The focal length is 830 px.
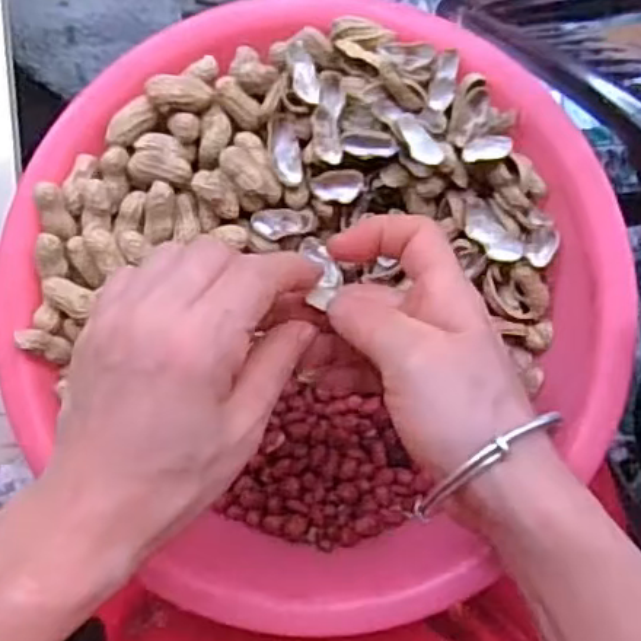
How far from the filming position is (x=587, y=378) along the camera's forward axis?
34.8 cm

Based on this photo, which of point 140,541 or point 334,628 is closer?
point 140,541

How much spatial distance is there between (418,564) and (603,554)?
0.113 meters

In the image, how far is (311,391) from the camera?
416mm

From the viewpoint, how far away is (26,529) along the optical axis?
0.267m

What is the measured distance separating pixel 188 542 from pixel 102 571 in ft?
0.366

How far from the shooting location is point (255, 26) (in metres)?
0.370

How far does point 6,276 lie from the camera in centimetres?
36.2

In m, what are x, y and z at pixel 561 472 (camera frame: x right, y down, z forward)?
(0.079, 0.050, 0.273)

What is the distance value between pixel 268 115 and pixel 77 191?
0.089m

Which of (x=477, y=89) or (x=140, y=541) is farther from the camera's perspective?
(x=477, y=89)

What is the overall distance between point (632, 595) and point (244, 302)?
155 mm

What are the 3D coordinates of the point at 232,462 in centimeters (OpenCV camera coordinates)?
(-3.0, 4.8, 27.9)

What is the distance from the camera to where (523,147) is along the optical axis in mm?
366

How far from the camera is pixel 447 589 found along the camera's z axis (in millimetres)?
338

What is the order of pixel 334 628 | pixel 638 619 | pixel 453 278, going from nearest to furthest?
pixel 638 619 < pixel 453 278 < pixel 334 628

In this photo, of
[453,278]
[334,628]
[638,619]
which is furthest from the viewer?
[334,628]

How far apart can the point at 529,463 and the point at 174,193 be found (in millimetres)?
194

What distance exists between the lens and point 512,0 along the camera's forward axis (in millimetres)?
861

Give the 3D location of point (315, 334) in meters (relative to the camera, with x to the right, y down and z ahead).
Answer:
(-0.002, 0.005, 0.325)

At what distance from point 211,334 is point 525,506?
11.4 centimetres

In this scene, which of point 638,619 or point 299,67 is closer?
point 638,619

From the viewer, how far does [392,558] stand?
1.203 feet
